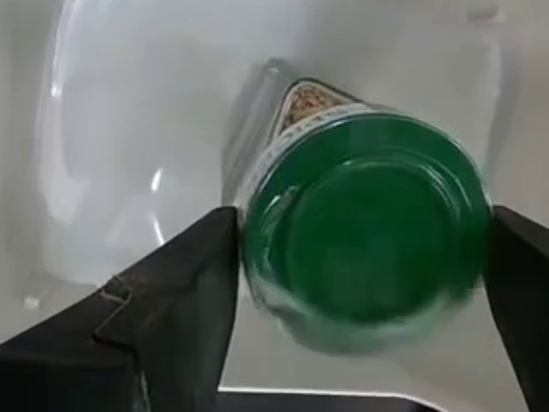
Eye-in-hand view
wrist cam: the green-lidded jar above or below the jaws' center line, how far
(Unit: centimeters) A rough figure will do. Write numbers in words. One centimetre up.
